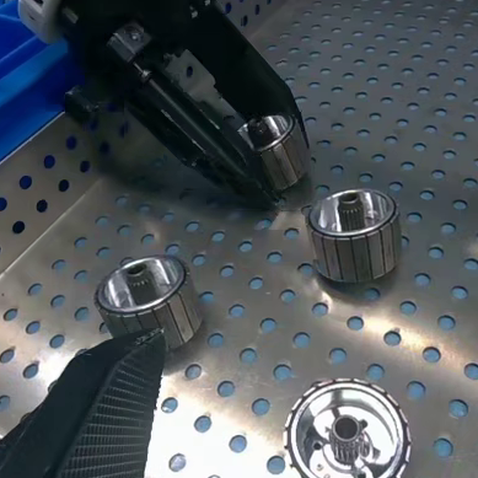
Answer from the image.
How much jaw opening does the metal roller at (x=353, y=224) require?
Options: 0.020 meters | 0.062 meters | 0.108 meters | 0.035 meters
0.035 meters

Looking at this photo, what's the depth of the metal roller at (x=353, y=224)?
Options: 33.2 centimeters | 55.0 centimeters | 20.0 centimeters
20.0 centimeters

